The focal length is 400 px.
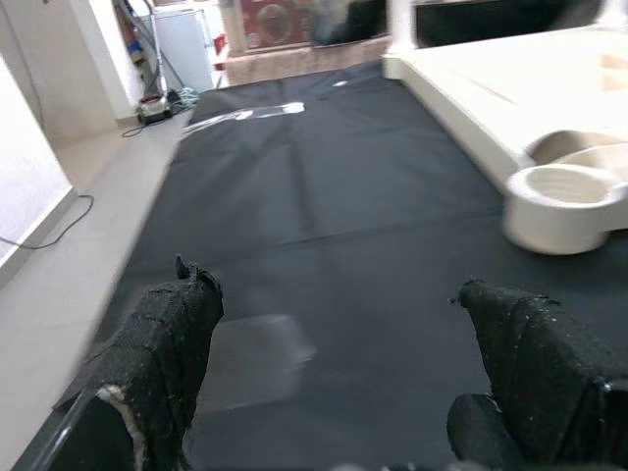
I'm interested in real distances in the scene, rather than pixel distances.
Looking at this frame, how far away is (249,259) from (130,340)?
9.26 inches

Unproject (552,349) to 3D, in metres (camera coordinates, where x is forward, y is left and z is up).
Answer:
(0.069, -0.041, -0.020)

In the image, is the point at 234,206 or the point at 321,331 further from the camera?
the point at 234,206

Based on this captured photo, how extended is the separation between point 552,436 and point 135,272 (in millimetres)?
302

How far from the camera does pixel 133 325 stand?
0.072 meters

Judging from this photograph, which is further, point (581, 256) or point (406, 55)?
point (406, 55)

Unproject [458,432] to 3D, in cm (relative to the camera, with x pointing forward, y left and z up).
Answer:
(8.8, -3.1, -4.4)

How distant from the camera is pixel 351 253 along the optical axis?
0.966 feet

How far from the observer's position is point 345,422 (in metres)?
0.186

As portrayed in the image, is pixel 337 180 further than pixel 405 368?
Yes

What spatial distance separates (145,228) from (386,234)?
0.218 metres

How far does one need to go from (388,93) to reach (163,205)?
1.333 feet

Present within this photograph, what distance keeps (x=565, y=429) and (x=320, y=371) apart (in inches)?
6.16

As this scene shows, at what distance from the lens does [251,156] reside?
47.4cm

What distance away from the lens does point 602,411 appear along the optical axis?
0.059 m

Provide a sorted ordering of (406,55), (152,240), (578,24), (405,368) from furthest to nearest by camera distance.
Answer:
(578,24) > (406,55) > (152,240) > (405,368)

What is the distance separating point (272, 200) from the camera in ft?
1.242

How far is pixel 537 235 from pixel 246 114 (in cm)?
48.0

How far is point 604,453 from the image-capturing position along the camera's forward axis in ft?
0.200

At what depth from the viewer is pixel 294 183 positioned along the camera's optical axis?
1.322ft

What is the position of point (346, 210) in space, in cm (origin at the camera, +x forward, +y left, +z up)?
(34.7, -2.5, 2.1)

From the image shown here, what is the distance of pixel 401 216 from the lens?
12.97 inches

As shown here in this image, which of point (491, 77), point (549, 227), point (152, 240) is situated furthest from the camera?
point (491, 77)
